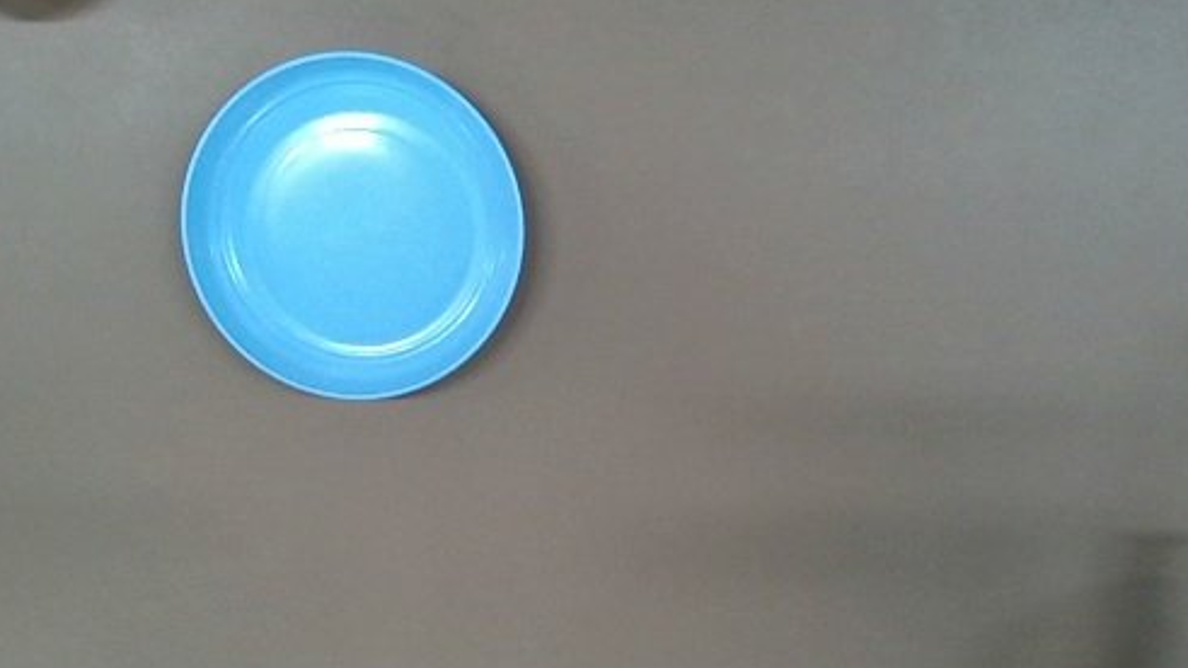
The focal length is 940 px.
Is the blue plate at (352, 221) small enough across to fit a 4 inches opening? no
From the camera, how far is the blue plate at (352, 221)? 21.9 inches
